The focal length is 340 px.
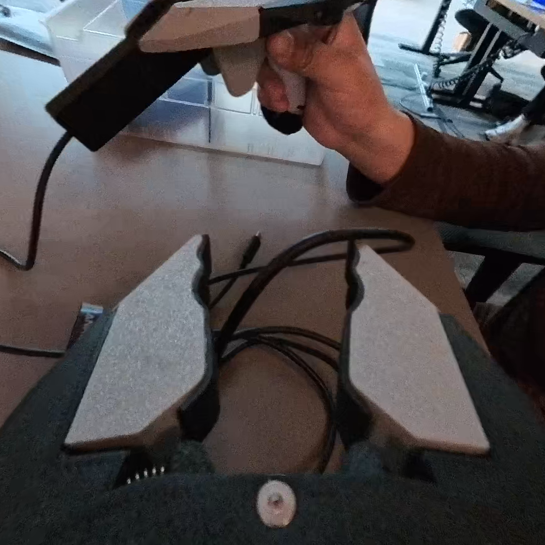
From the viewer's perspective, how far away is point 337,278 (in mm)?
296

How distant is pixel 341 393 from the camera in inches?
2.96

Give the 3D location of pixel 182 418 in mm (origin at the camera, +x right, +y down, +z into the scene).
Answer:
(-18, 29, 68)

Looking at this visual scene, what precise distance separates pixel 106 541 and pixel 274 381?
18.6 centimetres

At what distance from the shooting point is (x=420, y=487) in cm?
5.2

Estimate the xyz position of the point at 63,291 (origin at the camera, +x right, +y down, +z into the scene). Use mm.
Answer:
(-149, 13, 246)

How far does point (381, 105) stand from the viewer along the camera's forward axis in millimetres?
280

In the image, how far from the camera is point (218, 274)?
277 millimetres

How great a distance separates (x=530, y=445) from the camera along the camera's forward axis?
0.060m

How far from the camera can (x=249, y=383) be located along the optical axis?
0.225 metres

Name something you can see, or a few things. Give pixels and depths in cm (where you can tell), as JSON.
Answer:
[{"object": "clear plastic box", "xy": [191, 110]}, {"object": "hub", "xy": [104, 103], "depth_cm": 18.6}]

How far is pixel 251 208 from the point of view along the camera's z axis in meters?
0.336

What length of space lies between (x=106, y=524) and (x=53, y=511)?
1.2 cm
